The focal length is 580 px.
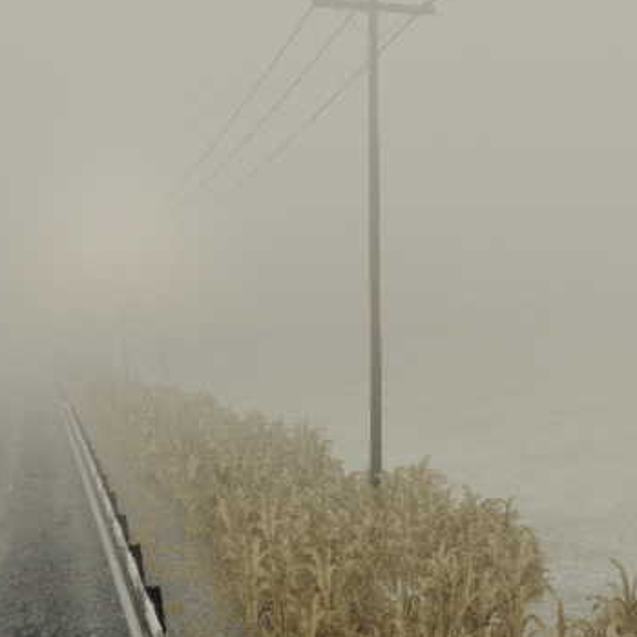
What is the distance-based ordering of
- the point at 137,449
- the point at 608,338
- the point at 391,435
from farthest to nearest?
the point at 608,338
the point at 391,435
the point at 137,449

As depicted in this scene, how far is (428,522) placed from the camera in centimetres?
1124

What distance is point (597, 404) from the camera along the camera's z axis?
93.3ft

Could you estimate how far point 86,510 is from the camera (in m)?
15.3

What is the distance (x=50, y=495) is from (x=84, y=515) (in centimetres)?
271

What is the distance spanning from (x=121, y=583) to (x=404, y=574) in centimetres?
559

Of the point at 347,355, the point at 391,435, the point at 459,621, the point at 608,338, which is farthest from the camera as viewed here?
the point at 347,355

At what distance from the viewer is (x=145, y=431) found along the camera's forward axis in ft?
68.7

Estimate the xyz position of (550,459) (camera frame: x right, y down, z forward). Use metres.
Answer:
(7.43, 4.75, 19.82)

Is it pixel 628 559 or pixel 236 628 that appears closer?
pixel 236 628

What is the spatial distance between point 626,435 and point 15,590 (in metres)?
20.9

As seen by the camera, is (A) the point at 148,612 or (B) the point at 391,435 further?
(B) the point at 391,435

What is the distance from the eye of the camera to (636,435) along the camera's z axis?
73.4 ft

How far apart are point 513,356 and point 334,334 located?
32043mm

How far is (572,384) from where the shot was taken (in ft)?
113

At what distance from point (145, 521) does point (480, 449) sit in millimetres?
12446

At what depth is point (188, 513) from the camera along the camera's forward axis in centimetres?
1462

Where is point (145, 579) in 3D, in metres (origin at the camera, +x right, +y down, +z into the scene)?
(-3.60, 5.45, 11.23)

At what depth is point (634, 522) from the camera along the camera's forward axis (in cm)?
1391

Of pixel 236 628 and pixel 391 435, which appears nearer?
pixel 236 628

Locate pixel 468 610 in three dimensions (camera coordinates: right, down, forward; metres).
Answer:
(2.13, 4.26, 8.36)
